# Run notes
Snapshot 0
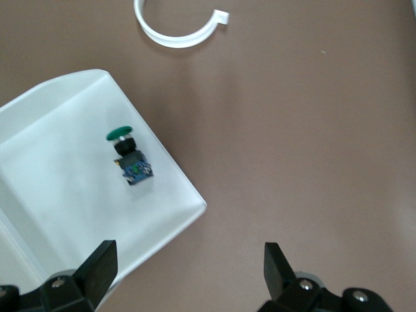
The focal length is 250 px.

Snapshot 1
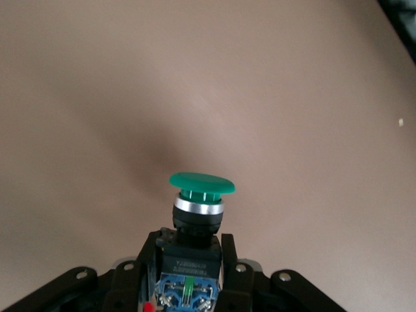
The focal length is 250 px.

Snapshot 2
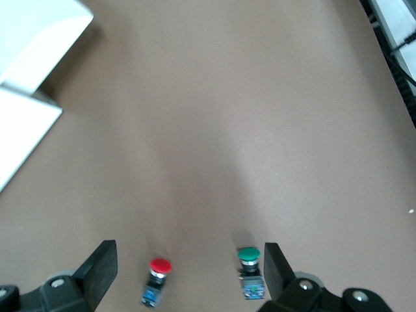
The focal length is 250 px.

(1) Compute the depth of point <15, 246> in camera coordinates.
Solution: 514 mm.
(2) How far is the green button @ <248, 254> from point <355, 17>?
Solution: 458 mm.
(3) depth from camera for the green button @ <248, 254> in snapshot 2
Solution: 425 mm.
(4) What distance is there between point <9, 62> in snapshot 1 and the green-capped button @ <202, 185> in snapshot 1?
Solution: 290 mm.
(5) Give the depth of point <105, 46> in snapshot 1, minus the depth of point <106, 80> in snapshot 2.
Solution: -215 mm.
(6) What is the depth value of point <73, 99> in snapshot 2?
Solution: 512 mm.
